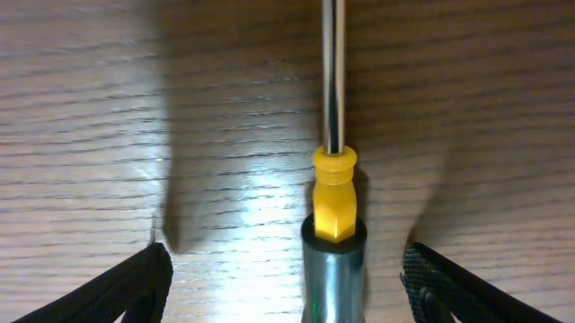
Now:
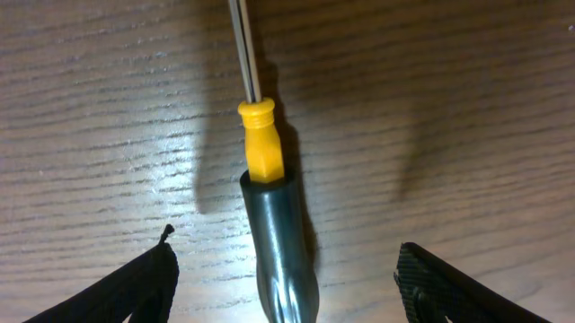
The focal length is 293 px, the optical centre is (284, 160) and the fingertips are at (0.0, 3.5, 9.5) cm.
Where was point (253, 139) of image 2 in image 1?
[328, 196]
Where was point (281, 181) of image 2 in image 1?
[351, 241]
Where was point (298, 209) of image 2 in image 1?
[361, 266]
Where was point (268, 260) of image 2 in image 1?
[320, 316]
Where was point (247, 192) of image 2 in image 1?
[308, 246]
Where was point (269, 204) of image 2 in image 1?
[335, 265]
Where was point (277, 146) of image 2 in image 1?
[352, 205]
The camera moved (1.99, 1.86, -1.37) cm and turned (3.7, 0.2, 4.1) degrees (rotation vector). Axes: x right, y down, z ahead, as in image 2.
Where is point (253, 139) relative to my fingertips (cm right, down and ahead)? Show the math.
Match in image 1: (328, 196)
Lens distortion: small
Without the rotation = (328, 196) rotated by (-3.7, -0.2, -4.1) degrees = (331, 212)
Parallax in x = 331 − 253 = 78 px
Pixels from centre = 331 − 284 = 47 px
Depth = (focal length × move right − pixels from centre × move ahead) / parallax = (293 × 1.99 − 47 × (-1.37)) / 78 = (583.07 − (-64.39)) / 78 = 647.46 / 78 = 8.3 cm
Right of the camera = (x − centre x) × depth / focal length = (253 − 284) × 8.3 / 293 = -0.9 cm
Down from the camera = (y − centre y) × depth / focal length = (139 − 160) × 8.3 / 293 = -0.6 cm
From the fingertips = (right, down, depth) − fingertips = (-0.9, -0.6, 8.3) − (0.0, 3.5, 9.5) = (-0.9, -4.1, -1.2) cm
Between the fingers? no
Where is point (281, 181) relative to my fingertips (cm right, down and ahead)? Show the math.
Match in image 1: (351, 241)
Lens distortion: small
Without the rotation = (351, 241) rotated by (-3.7, -0.2, -4.1) degrees = (358, 257)
Parallax in x = 358 − 281 = 77 px
Pixels from centre = 358 − 284 = 74 px
Depth = (focal length × move right − pixels from centre × move ahead) / parallax = (293 × 1.99 − 74 × (-1.37)) / 77 = (583.07 − (-101.38)) / 77 = 684.45 / 77 = 8.9 cm
Right of the camera = (x − centre x) × depth / focal length = (281 − 284) × 8.9 / 293 = -0.1 cm
Down from the camera = (y − centre y) × depth / focal length = (181 − 160) × 8.9 / 293 = 0.6 cm
From the fingertips = (right, down, depth) − fingertips = (-0.1, 0.6, 8.9) − (0.0, 3.5, 9.5) = (-0.1, -2.9, -0.6) cm
Between the fingers? no
